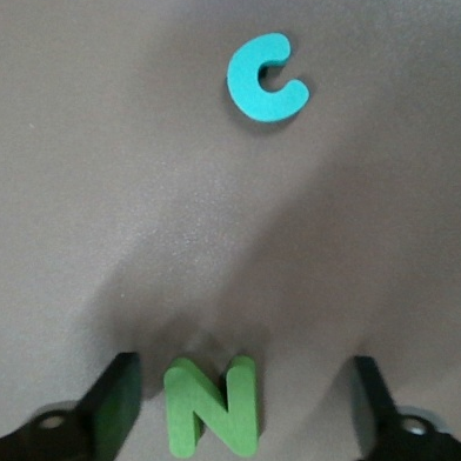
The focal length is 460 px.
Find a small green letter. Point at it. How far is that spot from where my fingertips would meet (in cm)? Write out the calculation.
Where the fingertips would meet: at (245, 385), depth ~ 16.4 cm
Small green letter: at (193, 396), depth ~ 14.6 cm
Ahead = object depth - fingertip depth = 14.6 - 16.4 = -1.8 cm
Right of the fingertips ~ -1.6 cm
Down from the fingertips ~ -0.3 cm
Distance = sqrt(ahead**2 + right**2 + down**2) = sqrt((-1.8)**2 + (-1.6)**2 + (-0.3)**2) = 2.4 cm
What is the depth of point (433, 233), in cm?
14.4
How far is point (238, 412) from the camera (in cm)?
14.6
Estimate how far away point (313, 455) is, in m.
0.155
